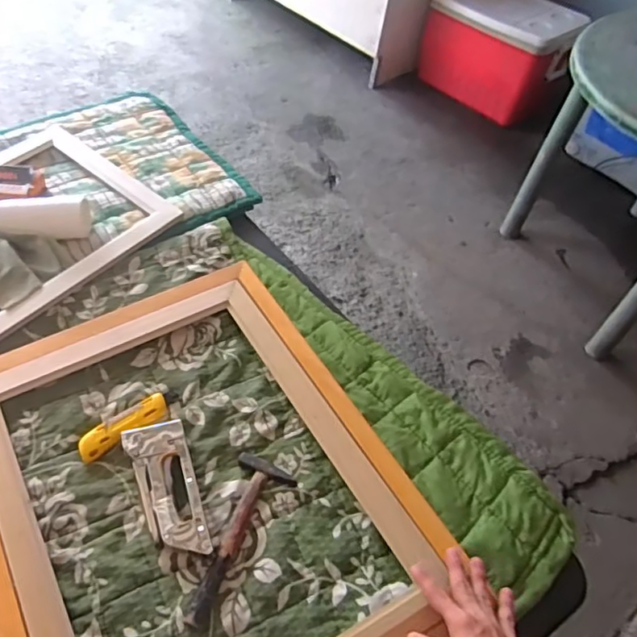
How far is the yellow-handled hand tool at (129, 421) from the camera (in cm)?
75.7
